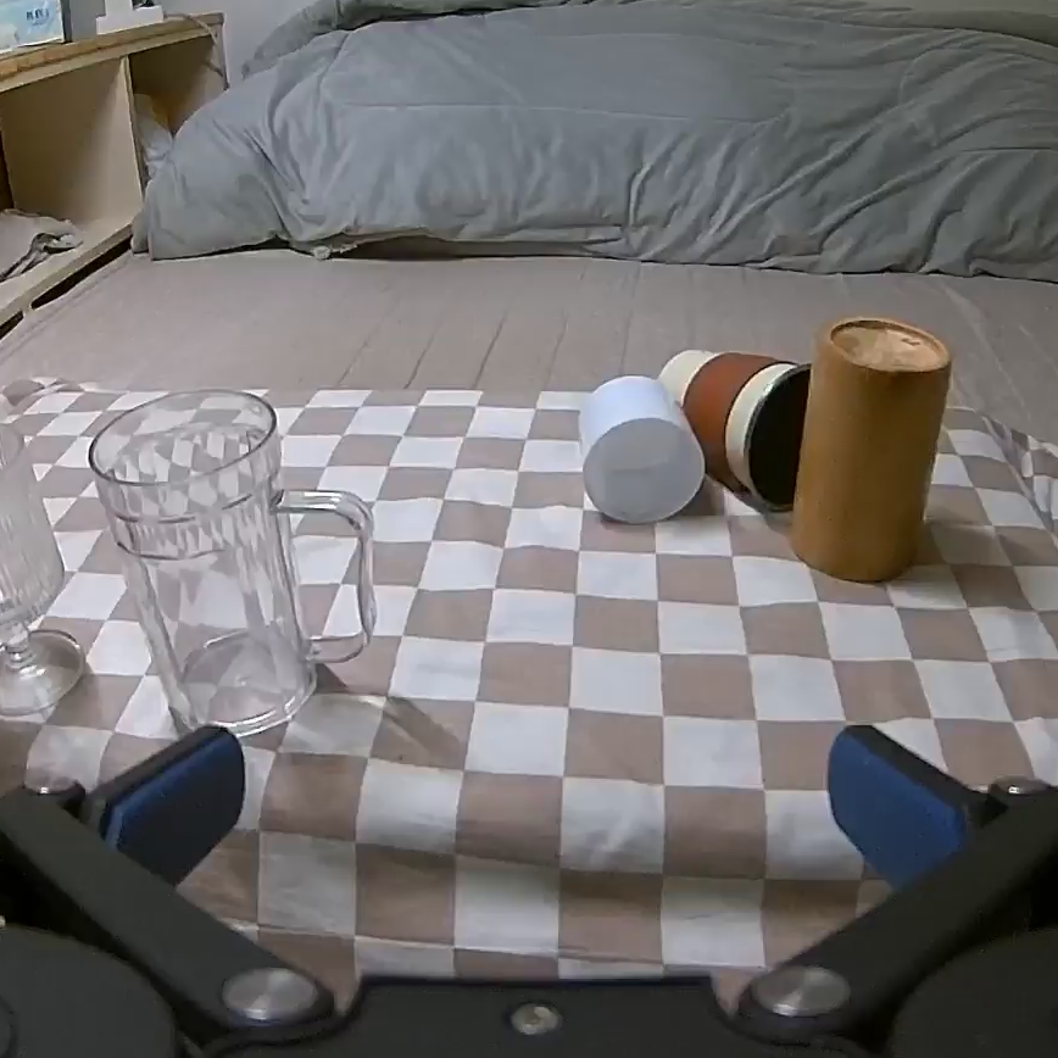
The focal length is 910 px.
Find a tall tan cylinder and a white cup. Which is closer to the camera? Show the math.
Tall tan cylinder: pixel (879, 380), depth ≈ 38.8 cm
White cup: pixel (642, 451), depth ≈ 47.3 cm
Depths: 38.8 < 47.3
Answer: tall tan cylinder
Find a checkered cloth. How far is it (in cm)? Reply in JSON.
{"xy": [568, 759], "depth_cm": 35.4}
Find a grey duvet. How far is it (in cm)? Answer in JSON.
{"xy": [608, 116], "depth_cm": 109.5}
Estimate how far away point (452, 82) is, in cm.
111.5
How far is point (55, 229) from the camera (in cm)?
105.7
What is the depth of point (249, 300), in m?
1.00
